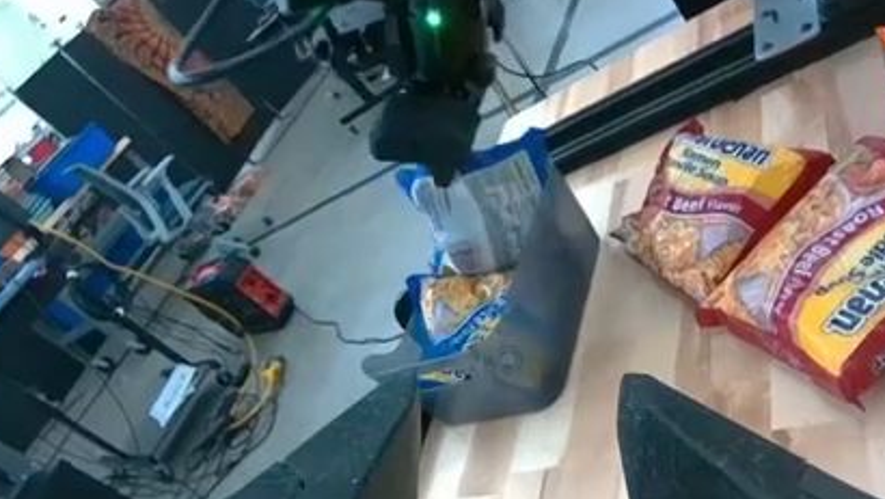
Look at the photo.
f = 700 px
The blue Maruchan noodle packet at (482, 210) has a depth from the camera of twenty inches.
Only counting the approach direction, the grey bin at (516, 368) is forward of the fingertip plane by thirteen inches.
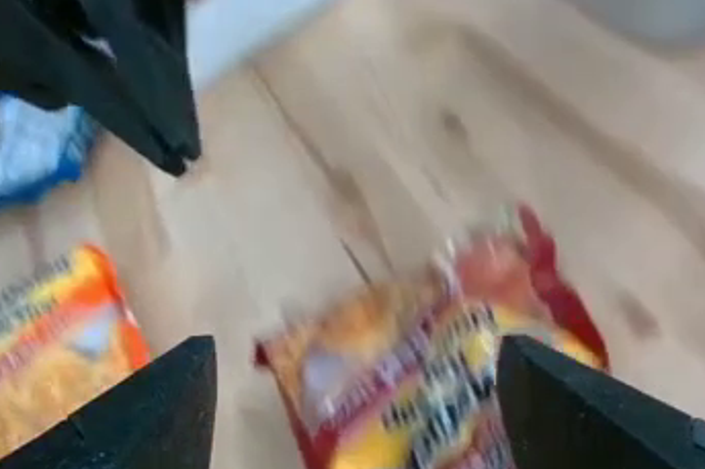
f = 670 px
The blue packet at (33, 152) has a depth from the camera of nineteen inches.
